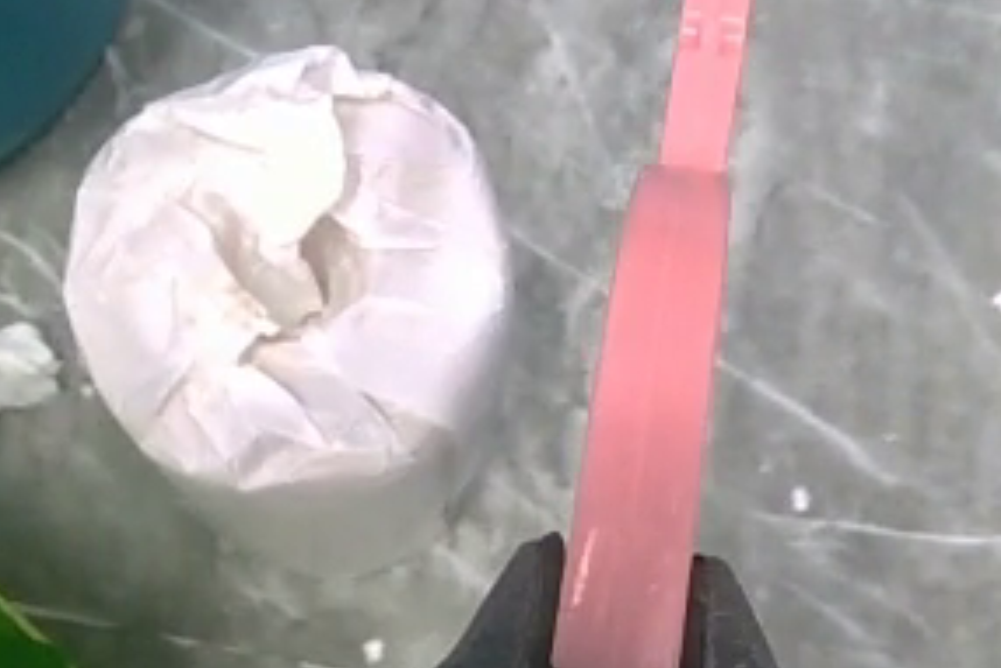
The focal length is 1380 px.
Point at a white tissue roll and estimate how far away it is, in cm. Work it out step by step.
Pixel: (292, 274)
Endpoints: (103, 400), (507, 241)
Apparent span = sqrt((507 - 103)^2 + (400 - 241)^2) = 434 px
Physical span ≈ 10.2 cm
Distance = focal length * physical span / apparent span = 1380 * 10.2 / 434 = 32.4 cm
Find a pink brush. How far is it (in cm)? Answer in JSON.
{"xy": [642, 477], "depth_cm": 11.2}
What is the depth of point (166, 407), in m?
0.313
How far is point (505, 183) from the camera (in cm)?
46.7
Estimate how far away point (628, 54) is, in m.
0.490
